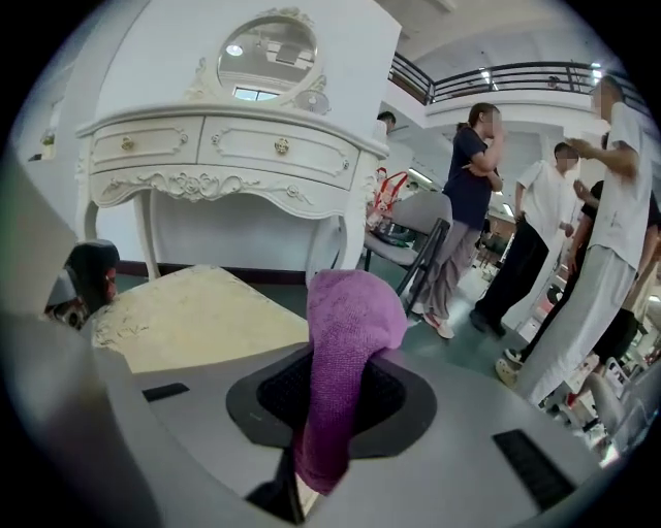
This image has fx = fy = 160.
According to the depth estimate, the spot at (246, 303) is 0.20 meters from the camera.
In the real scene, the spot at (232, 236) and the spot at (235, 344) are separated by 0.77 meters, point to point.
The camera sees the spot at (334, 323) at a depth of 0.09 meters.
